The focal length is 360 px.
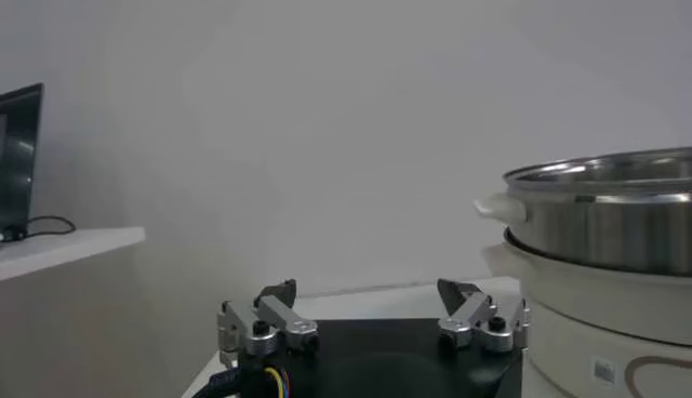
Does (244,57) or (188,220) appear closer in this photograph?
(244,57)

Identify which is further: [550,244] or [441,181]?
[441,181]

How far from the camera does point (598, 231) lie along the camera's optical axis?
28.6cm

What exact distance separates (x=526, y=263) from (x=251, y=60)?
1.915 feet

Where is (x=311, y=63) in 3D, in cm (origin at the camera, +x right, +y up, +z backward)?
(-7.0, 26.0, -66.3)

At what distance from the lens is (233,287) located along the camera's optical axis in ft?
2.399

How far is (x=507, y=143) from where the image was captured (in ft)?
2.150

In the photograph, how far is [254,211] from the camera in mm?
708

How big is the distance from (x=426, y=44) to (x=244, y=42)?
0.339 metres

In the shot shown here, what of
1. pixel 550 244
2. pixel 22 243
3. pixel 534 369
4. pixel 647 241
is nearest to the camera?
pixel 647 241

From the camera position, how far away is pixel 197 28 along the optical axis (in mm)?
669

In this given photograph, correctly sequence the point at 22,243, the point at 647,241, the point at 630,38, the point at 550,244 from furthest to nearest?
the point at 630,38 > the point at 22,243 > the point at 550,244 > the point at 647,241

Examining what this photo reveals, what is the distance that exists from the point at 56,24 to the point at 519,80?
89.2cm

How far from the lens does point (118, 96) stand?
699 millimetres

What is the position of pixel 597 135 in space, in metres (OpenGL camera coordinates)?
(0.452, 0.121, -0.641)

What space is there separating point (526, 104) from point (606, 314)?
0.456 meters

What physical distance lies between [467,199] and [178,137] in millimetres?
576

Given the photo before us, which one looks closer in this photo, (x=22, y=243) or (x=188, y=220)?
(x=22, y=243)

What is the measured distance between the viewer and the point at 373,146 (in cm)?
67.5

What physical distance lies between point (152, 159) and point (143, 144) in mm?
35

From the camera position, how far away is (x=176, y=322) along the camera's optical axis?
751mm

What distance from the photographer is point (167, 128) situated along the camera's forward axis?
0.699 m

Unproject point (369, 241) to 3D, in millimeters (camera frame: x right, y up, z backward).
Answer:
(39, -77, -699)
